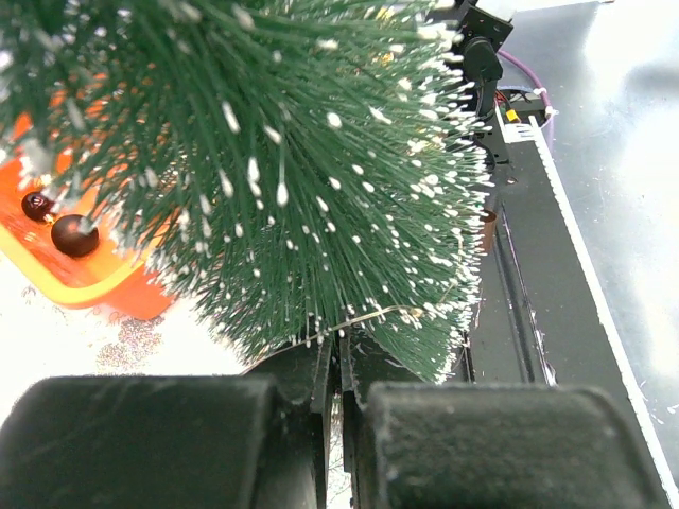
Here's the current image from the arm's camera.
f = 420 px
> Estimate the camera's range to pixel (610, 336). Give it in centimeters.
36.0 centimeters.
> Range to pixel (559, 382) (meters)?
0.343 meters.
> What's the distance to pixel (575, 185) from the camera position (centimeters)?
45.8 centimeters.
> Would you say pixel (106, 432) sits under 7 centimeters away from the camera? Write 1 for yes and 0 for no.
1
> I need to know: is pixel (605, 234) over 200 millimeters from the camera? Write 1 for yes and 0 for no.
1
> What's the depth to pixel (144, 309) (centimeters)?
41.0 centimeters.
